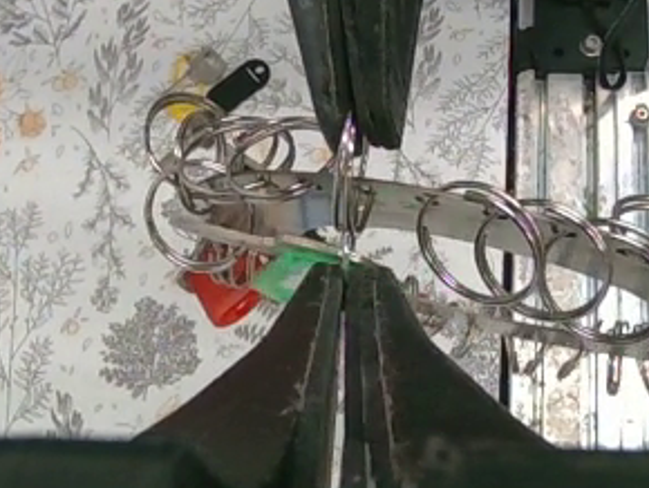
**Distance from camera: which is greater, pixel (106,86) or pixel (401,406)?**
Pixel (106,86).

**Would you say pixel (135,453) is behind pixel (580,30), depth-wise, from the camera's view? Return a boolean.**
False

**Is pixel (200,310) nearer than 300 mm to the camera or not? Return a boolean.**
False

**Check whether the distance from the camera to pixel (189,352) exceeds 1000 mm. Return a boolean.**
False

